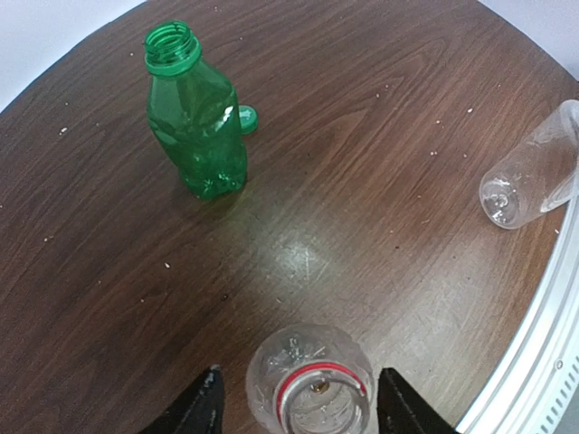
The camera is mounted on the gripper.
[request] vector from the fingertips to the bottle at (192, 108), camera axes (x right, y down, z forward), in metres?
[reply] (-0.062, -0.121, 0.066)
